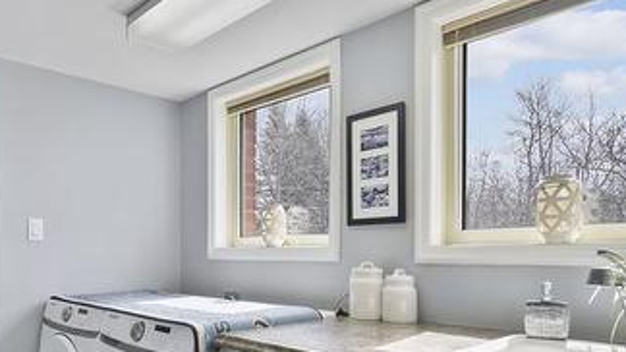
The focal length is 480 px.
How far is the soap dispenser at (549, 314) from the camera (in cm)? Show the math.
Endpoints: (547, 280), (547, 340)
Actual size ≈ 17.7 cm
Size in the image = 340 - 280 = 60 px
Depth = focal length * actual size / size in the image = 480 * 17.7 / 60 = 141.6 cm
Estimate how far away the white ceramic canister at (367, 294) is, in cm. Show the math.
Endpoints: (366, 261), (364, 320)
Actual size ≈ 24.0 cm
Size in the image = sqrt((366 - 364)^2 + (320 - 261)^2) = 59 px
Depth = focal length * actual size / size in the image = 480 * 24.0 / 59 = 195.3 cm
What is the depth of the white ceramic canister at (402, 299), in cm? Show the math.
Endpoints: (399, 268), (399, 324)
Actual size ≈ 21.6 cm
Size in the image = 324 - 268 = 56 px
Depth = focal length * actual size / size in the image = 480 * 21.6 / 56 = 185.1 cm
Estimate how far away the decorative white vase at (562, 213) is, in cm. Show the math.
Endpoints: (559, 174), (559, 244)
Actual size ≈ 22.5 cm
Size in the image = 244 - 174 = 70 px
Depth = focal length * actual size / size in the image = 480 * 22.5 / 70 = 154.3 cm
